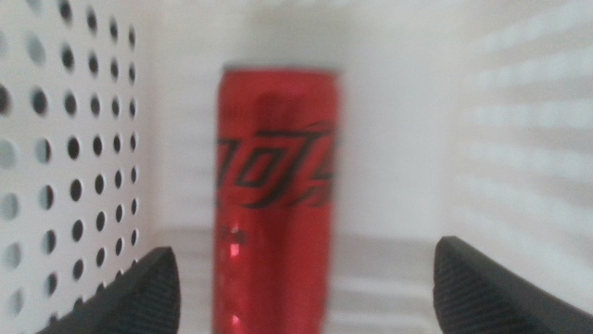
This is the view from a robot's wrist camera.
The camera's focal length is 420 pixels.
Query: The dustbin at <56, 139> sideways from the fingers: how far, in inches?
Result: left: 3.5 in
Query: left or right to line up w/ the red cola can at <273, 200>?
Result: left
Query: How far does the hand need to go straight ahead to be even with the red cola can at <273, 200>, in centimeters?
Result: ~6.6 cm
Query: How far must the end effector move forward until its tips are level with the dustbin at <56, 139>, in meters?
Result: ~0.042 m
